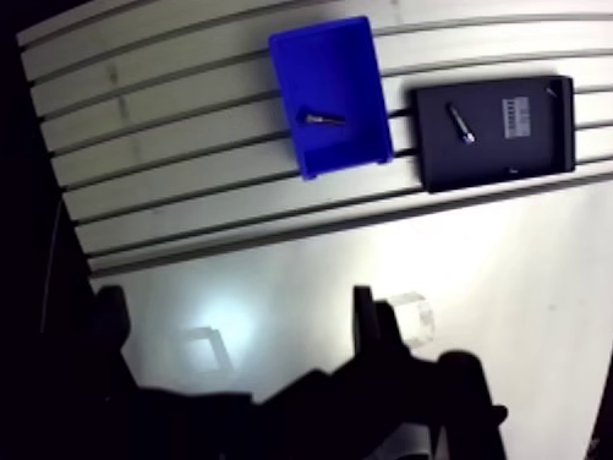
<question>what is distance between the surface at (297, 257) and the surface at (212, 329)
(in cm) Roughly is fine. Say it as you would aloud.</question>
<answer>sixteen centimetres</answer>
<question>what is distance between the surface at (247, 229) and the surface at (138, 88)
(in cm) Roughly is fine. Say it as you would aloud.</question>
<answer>twenty-three centimetres</answer>
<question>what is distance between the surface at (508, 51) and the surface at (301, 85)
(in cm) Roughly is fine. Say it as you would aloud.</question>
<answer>twenty-six centimetres</answer>
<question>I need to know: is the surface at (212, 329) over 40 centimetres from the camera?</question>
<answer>yes</answer>
